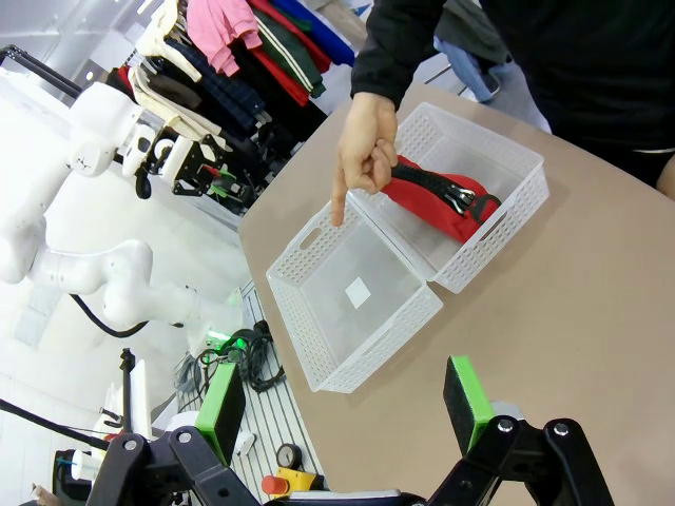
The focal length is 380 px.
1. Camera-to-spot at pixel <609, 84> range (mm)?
Approximately 378 millimeters.
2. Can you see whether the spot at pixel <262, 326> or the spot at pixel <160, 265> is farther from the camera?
The spot at pixel <160, 265>, it's more distant.
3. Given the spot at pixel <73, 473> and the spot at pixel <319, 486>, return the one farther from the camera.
That would be the spot at pixel <73, 473>.
